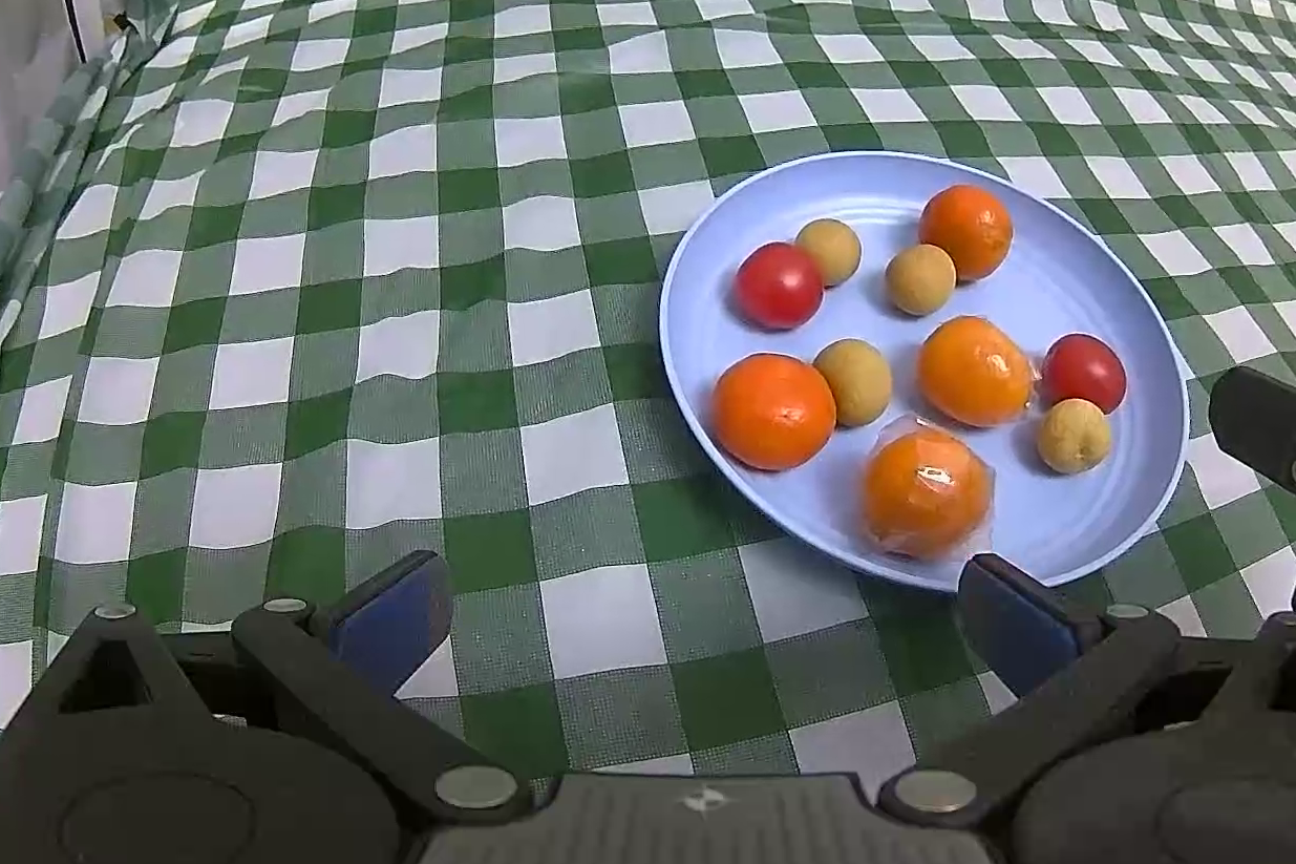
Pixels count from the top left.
**Question:** In the wrist camera image, does the red tomato @ (781, 289) need to be moved right or left to be at the light blue plate @ (1060, 283)?
A) right
B) left
**Answer:** A

**Question:** Would the robot find the red tomato @ (781, 289) too wide for its fingers, which open to 0.6 in?
A) Yes
B) No
**Answer:** A

